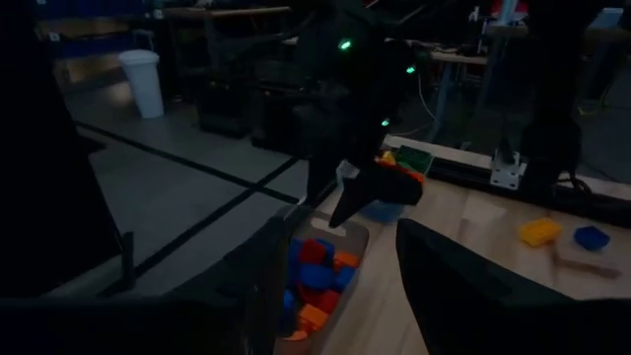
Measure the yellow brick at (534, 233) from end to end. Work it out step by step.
Real size: about 7.3 cm
Edges: (520, 238), (560, 225)
Size in pixels = sqrt((560 - 520)^2 + (238 - 225)^2) = 42 px
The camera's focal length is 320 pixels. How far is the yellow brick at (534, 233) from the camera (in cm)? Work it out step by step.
Distance = focal length * real size / size in pixels = 320 * 7.3 / 42 = 55.6 cm
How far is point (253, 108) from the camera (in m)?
2.812
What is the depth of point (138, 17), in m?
3.406
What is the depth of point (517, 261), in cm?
49.4
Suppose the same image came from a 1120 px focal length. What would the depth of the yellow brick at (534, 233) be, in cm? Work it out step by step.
Distance = focal length * real size / size in pixels = 1120 * 7.3 / 42 = 194.7 cm
